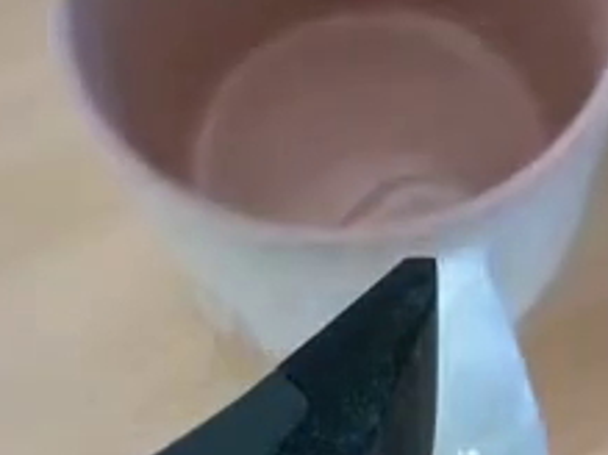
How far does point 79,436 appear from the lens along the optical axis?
209mm

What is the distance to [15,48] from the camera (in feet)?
0.788

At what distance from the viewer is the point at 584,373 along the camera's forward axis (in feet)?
1.120

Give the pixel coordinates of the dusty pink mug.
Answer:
[356, 84]

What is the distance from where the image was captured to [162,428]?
20.8 cm
